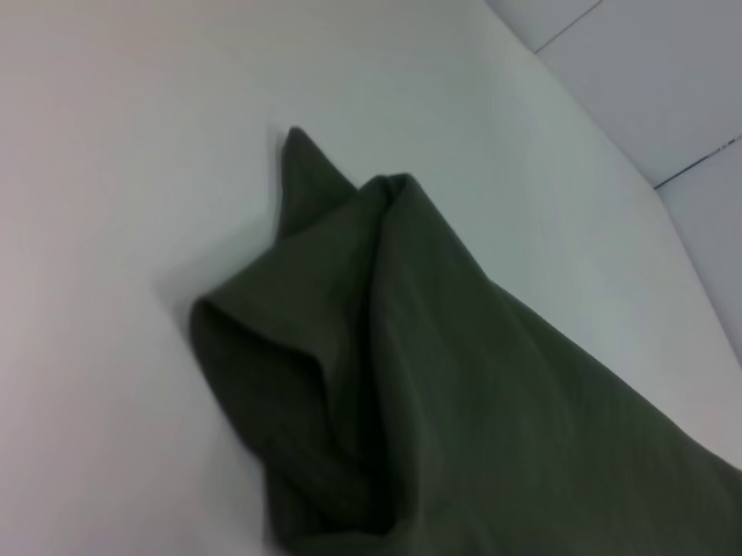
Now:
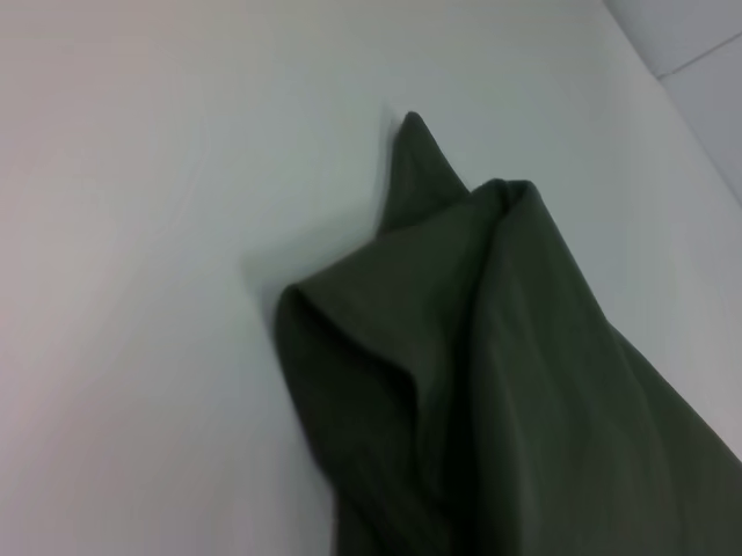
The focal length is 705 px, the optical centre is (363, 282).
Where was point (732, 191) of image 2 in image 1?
[616, 149]
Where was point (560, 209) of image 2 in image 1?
[448, 191]
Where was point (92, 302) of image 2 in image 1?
[24, 337]
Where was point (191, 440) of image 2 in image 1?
[129, 441]
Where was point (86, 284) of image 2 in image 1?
[17, 322]
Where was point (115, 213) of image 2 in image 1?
[33, 258]
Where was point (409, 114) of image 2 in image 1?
[293, 129]
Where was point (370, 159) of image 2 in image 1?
[261, 173]
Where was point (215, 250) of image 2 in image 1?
[127, 277]
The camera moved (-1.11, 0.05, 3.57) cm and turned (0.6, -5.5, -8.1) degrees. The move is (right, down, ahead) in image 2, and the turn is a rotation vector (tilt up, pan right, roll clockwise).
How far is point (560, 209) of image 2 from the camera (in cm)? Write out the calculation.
Same point in image 1: (448, 191)
Lens distortion: small
Corrected for the turn = (448, 191) rotated by (-0.6, 5.5, 8.1) degrees = (529, 215)
Disparity in x = 529 − 560 = -31 px
Pixels from centre = 529 − 363 = 166 px
Depth = (focal length × move right − pixels from centre × move ahead) / disparity = (705 × (-1.11) − 166 × 3.57) / (-31) = (-782.55 − 592.62) / (-31) = -1375.17 / (-31) = 44.4 cm
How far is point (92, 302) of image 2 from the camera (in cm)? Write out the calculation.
Same point in image 1: (24, 337)
Lens distortion: small
Corrected for the turn = (24, 337) rotated by (-0.6, 5.5, 8.1) degrees = (99, 300)
Disparity in x = 99 − 92 = 7 px, too small to triangulate
Depth ≈ 16.5 cm
